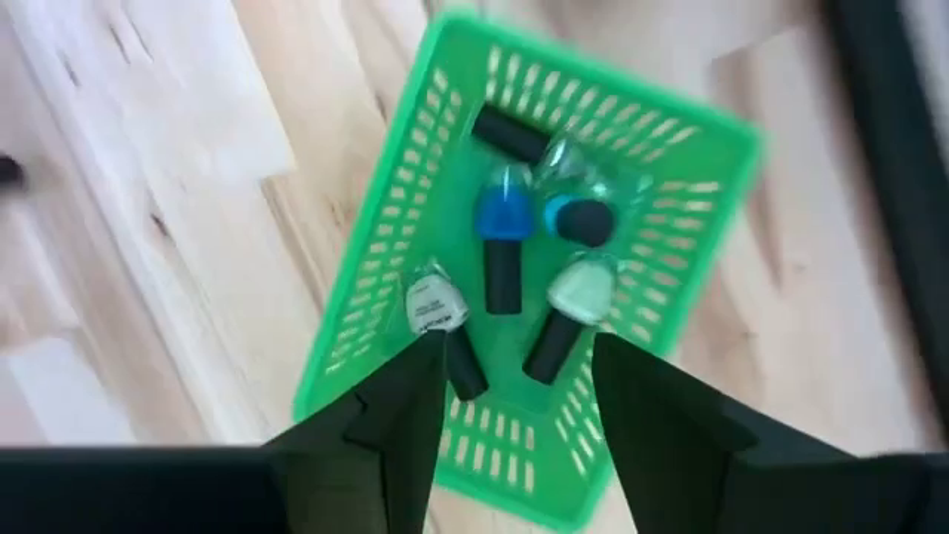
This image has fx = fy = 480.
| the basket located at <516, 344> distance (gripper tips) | 4.4in |
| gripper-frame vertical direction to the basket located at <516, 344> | down |
